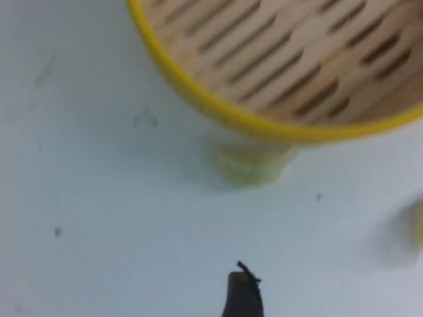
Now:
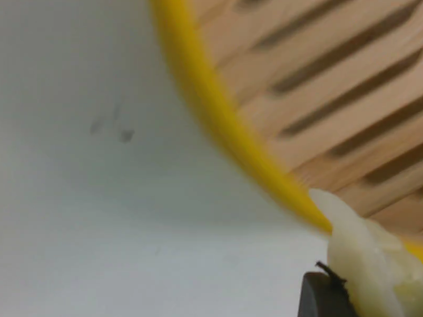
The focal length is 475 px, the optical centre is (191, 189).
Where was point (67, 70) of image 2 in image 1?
[115, 94]
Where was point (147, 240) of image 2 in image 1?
[180, 188]
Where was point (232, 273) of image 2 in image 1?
[236, 200]
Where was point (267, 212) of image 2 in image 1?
[251, 157]
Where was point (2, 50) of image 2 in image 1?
[77, 89]
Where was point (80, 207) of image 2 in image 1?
[136, 174]
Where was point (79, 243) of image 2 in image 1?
[139, 197]
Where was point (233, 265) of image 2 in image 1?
[236, 195]
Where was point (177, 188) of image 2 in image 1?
[192, 152]
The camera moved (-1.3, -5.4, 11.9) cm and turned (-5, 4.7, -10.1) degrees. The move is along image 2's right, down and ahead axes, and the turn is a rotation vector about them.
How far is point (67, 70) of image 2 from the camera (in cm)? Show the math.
In image 1: (115, 94)
Lens distortion: small
Without the rotation = (115, 94) rotated by (5, -4.7, 10.1) degrees = (95, 32)
Parallax in y = 32 - 70 = -38 px
Pixels from centre = 32 - 189 = -157 px
Depth = (focal length * move down - pixels from centre * move ahead) / parallax = (475 * (-5.4) - (-157) * 11.9) / (-38) = (-2565 - (-1868.3)) / (-38) = -696.7 / (-38) = 18.3 cm
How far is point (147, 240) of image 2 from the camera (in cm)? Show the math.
In image 1: (180, 188)
Lens distortion: small
Without the rotation = (180, 188) rotated by (5, -4.7, 10.1) degrees = (145, 141)
Parallax in y = 141 - 240 = -99 px
Pixels from centre = 141 - 189 = -48 px
Depth = (focal length * move down - pixels from centre * move ahead) / parallax = (475 * (-5.4) - (-48) * 11.9) / (-99) = (-2565 - (-571.2)) / (-99) = -1993.8 / (-99) = 20.1 cm
